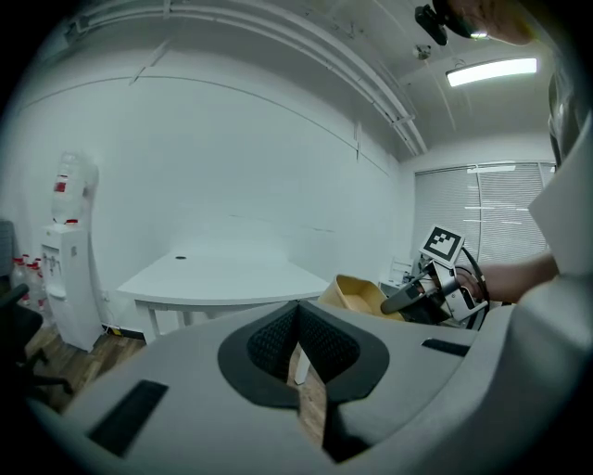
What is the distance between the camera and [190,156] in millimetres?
787

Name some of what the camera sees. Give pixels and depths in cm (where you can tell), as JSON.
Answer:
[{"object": "container", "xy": [364, 297], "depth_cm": 26.1}, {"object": "water dispenser", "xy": [66, 250]}]

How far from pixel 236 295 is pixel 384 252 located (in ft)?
8.009

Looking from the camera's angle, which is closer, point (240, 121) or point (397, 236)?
point (240, 121)

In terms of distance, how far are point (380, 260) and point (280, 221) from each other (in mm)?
1860

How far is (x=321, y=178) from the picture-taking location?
1.385 metres

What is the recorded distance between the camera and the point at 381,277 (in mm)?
2197

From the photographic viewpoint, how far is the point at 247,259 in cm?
101.8

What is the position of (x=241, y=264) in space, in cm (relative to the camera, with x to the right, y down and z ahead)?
(-36.7, 18.3, 86.5)

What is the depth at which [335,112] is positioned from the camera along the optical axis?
4.826 ft

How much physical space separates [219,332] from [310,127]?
5.729 feet

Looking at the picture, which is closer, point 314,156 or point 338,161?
point 314,156

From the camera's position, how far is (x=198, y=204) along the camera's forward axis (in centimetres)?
85.9

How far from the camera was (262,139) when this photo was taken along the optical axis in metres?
1.050

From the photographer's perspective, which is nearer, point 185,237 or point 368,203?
point 185,237

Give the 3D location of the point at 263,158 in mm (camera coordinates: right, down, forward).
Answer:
(-287, -663, 1070)

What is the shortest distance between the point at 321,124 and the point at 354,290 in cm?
178.9

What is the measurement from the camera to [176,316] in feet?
2.445
